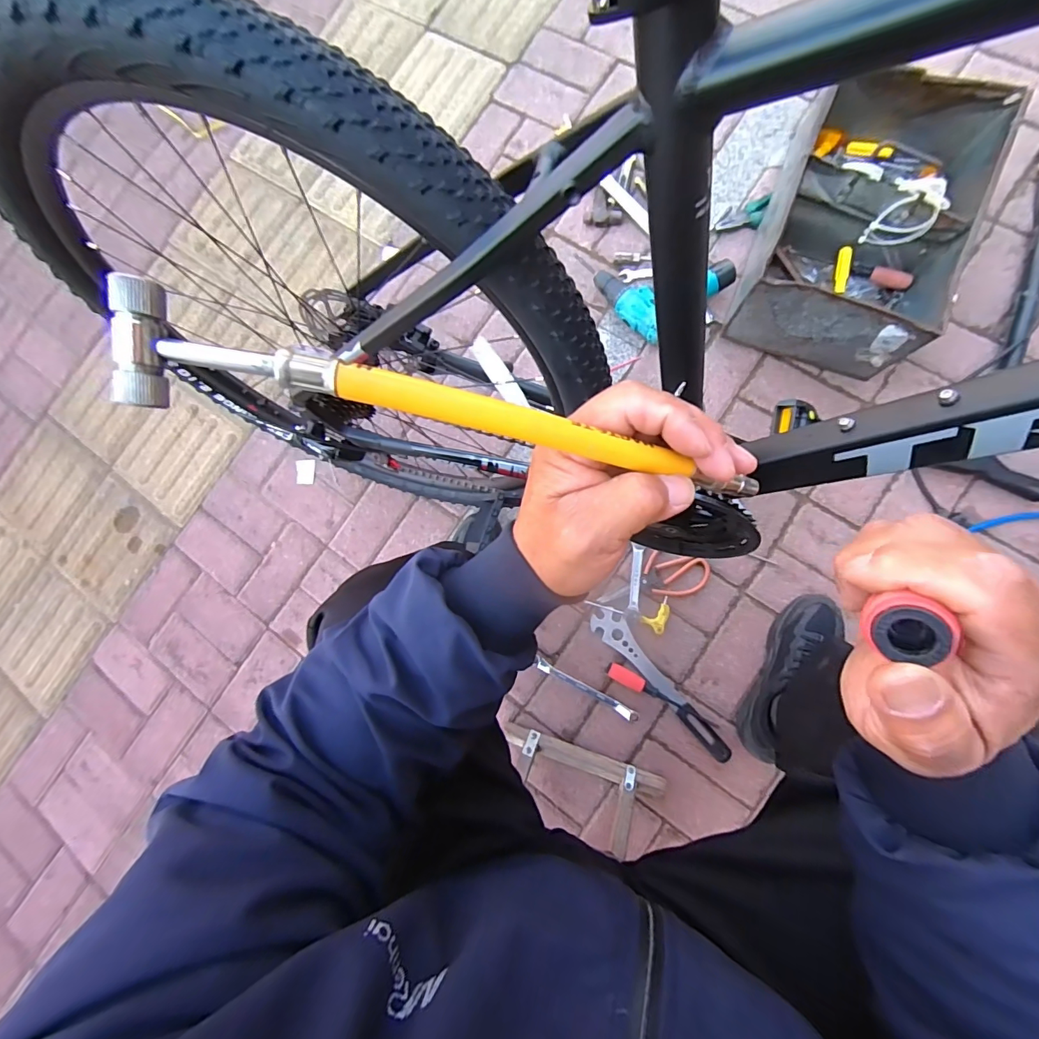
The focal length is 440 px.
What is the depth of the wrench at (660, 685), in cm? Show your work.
Opposite edges: (593, 607), (729, 759)
Physical size parallel to the image plane: about 36.3 cm
Size in pixels = sqrt((729 - 593)^2 + (759 - 607)^2) = 204 px
Depth = focal length * physical size / size in pixels = 440 * 36.3 / 204 = 78.3 cm
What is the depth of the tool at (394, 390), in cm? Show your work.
Opposite edges: (111, 373), (755, 480)
Physical size parallel to the image plane: about 29.4 cm
Size in pixels = sqrt((755 - 111)^2 + (480 - 373)^2) = 653 px
Depth = focal length * physical size / size in pixels = 440 * 29.4 / 653 = 19.8 cm
